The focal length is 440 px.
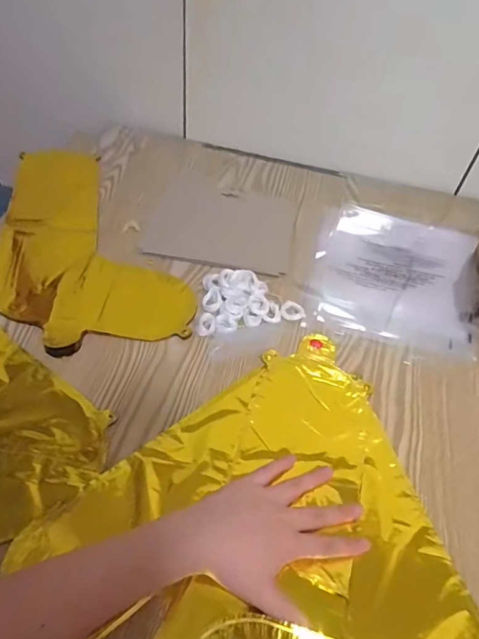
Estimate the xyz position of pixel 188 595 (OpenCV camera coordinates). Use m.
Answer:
(-0.039, 0.216, 0.318)

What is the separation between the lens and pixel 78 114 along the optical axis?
47.07 inches

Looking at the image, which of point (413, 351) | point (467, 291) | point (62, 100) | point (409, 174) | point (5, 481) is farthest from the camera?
point (62, 100)

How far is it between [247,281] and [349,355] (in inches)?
5.85

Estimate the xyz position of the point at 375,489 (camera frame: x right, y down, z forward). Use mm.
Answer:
(124, 158, 398)

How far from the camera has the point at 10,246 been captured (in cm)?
56.1

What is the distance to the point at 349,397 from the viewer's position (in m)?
0.462

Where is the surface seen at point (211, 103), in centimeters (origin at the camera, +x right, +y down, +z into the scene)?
(-4.9, -35.2, 77.7)

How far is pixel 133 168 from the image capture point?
0.723 meters

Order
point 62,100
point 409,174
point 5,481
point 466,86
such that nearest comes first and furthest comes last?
1. point 5,481
2. point 466,86
3. point 409,174
4. point 62,100

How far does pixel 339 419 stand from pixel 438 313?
0.712ft

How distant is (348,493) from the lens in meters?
0.393

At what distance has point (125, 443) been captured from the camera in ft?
1.323

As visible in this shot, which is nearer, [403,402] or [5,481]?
[5,481]

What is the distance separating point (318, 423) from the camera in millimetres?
438

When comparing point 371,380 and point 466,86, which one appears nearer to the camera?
point 371,380

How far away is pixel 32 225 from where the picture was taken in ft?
1.936

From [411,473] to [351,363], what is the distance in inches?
5.23

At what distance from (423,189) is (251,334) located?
44.9 cm

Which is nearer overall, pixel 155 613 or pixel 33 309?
pixel 155 613

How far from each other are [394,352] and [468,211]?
36.0 cm

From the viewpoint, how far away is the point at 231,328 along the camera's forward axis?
1.680ft

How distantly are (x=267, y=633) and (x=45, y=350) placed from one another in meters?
0.347
